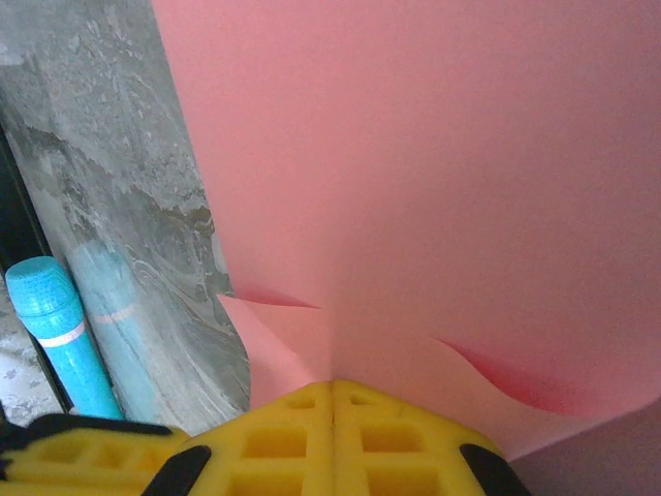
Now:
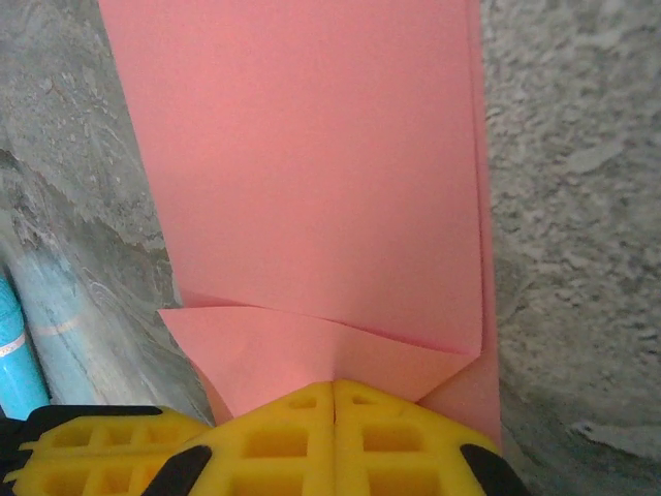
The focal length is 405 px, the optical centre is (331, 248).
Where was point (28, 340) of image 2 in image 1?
[88, 328]
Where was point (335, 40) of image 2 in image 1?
out of view
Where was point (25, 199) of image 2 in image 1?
[71, 182]
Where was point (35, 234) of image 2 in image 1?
[82, 217]
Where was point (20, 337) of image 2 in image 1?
[80, 325]
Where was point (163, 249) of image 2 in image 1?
[200, 208]
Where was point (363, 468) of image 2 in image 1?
on the gripper
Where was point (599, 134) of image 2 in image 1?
out of view
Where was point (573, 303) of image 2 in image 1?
out of view
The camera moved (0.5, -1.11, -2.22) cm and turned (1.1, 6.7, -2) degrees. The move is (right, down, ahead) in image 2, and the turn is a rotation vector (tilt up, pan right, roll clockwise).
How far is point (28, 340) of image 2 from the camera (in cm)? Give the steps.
In image 1: (88, 328)
Lens distortion: small
Without the rotation = (88, 328) rotated by (-1.1, -6.7, 2) degrees = (14, 333)
Parallax in x = 14 − 28 = -14 px
Pixels from centre = 14 − 331 = -317 px
Depth = (focal length × move right − pixels from centre × move ahead) / parallax = (405 × 0.5 − (-317) × (-2.22)) / (-14) = (202.5 − 703.74) / (-14) = -501.24 / (-14) = 35.8 cm
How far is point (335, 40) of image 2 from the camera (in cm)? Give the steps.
In image 1: out of view, so can't triangulate
Depth ≈ 6.7 cm
